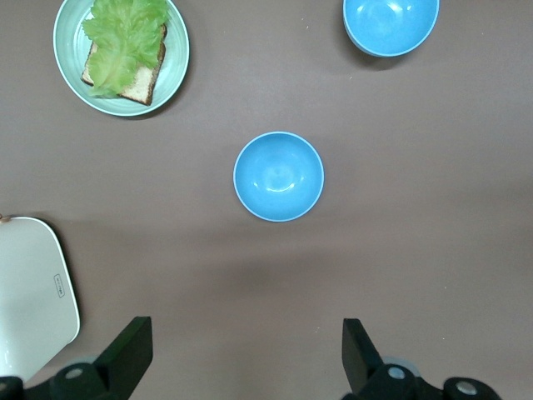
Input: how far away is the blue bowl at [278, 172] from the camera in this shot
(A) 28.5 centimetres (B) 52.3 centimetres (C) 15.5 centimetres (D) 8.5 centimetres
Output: B
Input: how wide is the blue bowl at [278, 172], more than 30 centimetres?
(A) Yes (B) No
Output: B
